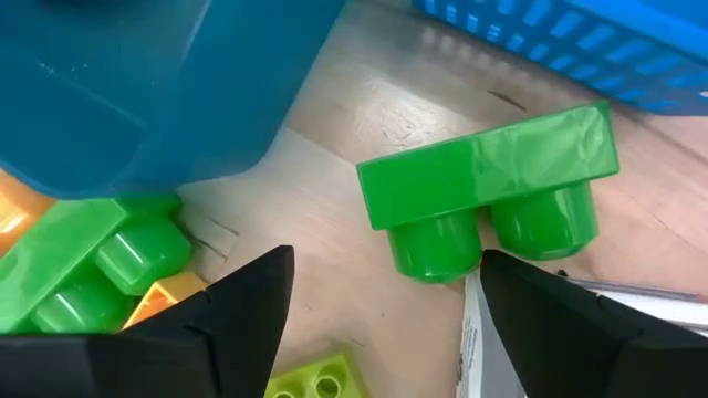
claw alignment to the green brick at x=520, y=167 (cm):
3 right, then 3 up
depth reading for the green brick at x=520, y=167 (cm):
9
